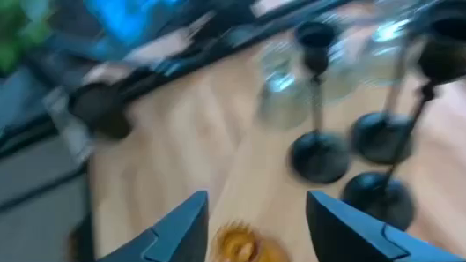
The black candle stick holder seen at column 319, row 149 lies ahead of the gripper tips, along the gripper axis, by 0.20m.
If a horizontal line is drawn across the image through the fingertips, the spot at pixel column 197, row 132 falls above it.
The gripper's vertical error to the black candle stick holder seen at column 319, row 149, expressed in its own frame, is 0.04m down.
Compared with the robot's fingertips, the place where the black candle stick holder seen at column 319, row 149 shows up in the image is higher.
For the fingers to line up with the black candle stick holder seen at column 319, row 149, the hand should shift 0.08m to the right.
